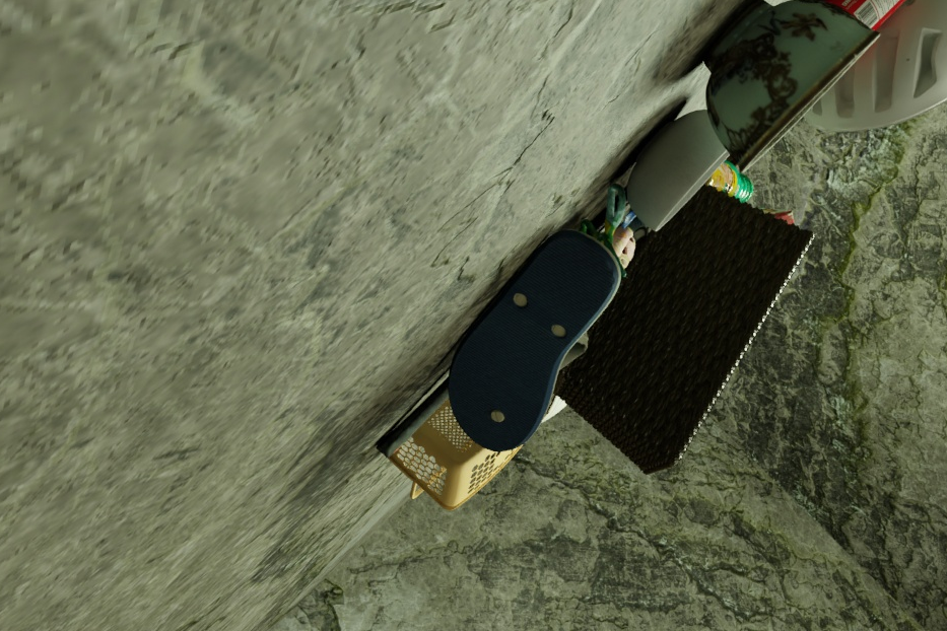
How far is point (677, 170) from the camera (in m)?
0.907
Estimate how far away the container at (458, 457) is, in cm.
124.9
